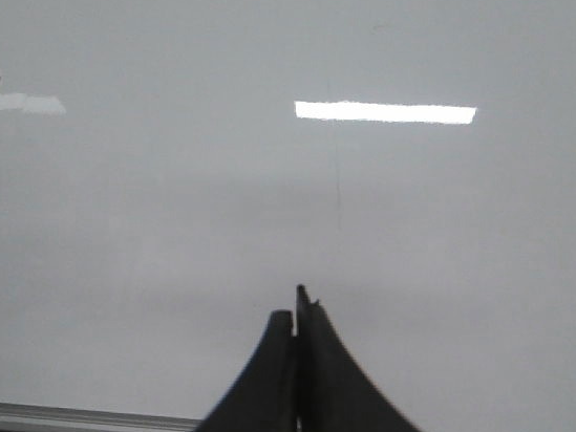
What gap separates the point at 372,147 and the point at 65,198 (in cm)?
19.1

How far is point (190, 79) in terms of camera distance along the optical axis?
306mm

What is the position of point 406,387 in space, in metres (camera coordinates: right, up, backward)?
(0.073, -0.105, -0.319)

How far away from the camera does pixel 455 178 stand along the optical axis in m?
0.297

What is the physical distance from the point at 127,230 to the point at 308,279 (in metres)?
0.116

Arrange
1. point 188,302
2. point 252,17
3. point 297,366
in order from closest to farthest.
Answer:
point 297,366 → point 252,17 → point 188,302

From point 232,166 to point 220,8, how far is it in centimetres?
9.1

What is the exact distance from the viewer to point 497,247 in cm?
29.8

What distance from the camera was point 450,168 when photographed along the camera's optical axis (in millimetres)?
297

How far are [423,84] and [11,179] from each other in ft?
0.841

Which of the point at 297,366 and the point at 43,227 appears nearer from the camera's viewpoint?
the point at 297,366

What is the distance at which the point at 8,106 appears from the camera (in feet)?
1.045

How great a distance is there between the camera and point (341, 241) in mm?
308

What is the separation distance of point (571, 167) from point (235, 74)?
197mm

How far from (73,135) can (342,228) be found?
173mm

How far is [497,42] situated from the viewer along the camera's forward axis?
288mm

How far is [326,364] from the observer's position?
0.288 feet

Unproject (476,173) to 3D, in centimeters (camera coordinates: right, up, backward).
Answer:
(10.8, 2.4, -29.5)

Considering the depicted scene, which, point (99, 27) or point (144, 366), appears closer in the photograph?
point (99, 27)

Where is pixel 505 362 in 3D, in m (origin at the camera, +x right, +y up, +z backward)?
(0.128, -0.086, -0.309)

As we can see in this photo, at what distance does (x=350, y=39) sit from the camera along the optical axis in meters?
0.295

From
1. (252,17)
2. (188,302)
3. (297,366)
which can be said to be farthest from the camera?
(188,302)

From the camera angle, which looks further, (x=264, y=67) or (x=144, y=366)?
(x=144, y=366)
